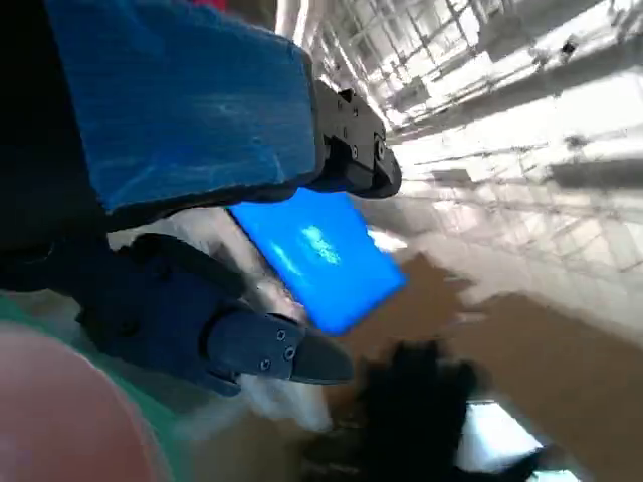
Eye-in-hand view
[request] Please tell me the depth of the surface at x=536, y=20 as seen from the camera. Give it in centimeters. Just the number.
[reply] 242.9
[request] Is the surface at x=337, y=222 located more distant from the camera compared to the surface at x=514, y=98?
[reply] no
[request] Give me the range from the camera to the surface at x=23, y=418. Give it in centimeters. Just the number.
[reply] 28.3
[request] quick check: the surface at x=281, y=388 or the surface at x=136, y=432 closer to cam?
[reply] surface at x=136, y=432
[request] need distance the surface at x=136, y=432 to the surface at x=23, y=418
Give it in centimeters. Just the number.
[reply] 7.9
